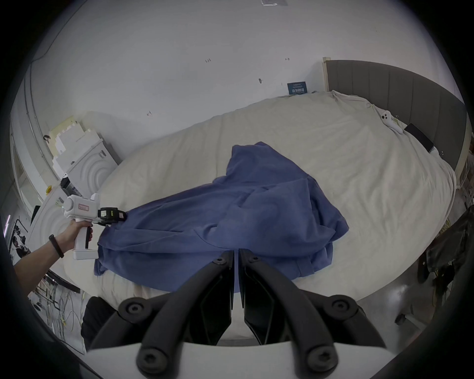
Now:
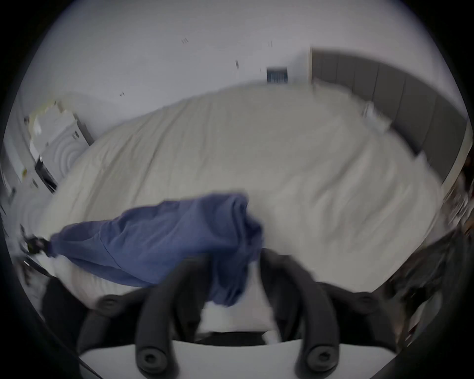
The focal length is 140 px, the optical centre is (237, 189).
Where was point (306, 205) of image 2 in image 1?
[364, 199]
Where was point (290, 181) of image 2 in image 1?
[349, 183]
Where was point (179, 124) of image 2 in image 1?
[227, 140]
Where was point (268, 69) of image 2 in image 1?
[289, 85]
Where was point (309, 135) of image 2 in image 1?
[349, 144]
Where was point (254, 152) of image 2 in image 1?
[314, 162]
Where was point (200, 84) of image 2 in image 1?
[227, 101]
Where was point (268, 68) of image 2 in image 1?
[289, 84]
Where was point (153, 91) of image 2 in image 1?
[180, 110]
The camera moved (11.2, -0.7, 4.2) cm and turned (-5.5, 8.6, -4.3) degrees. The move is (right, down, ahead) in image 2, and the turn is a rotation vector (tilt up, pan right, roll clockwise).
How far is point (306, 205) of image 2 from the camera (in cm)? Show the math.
Match in image 1: (364, 199)
Lens distortion: too large to triangulate
Depth by eye ≈ 19.9 cm
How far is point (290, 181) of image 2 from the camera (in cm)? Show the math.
Match in image 1: (349, 183)
Lens distortion: too large to triangulate
Depth by eye ≈ 22.9 cm
